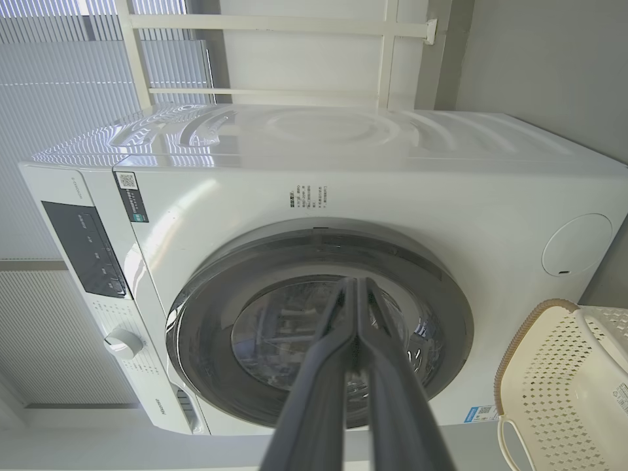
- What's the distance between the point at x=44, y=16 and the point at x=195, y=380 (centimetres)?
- Estimated: 116.5 cm.
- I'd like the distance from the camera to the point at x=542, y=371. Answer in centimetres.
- It's about 49.0 cm away.
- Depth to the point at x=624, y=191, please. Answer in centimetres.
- Looks like 36.2 cm.
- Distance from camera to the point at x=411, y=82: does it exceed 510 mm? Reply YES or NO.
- YES
